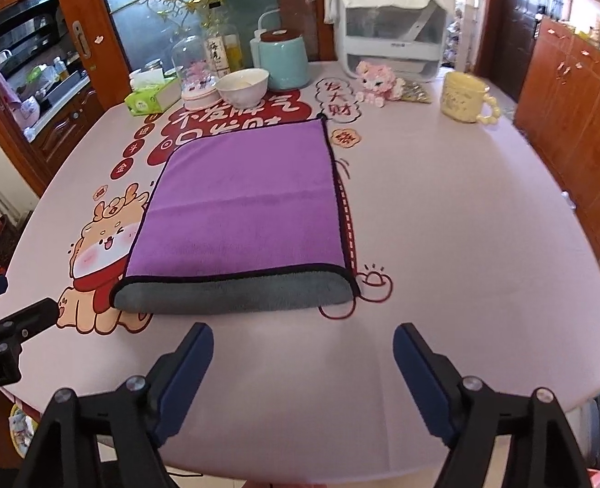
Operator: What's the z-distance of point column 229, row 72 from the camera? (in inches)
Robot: 24.4 inches
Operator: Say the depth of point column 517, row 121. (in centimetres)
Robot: 154.9 centimetres
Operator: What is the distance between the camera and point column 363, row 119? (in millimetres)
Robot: 472 millimetres
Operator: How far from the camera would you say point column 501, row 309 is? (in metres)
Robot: 0.255 metres
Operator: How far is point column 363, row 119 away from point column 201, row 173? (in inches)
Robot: 11.9 inches
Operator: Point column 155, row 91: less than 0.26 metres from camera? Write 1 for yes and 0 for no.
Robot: 0
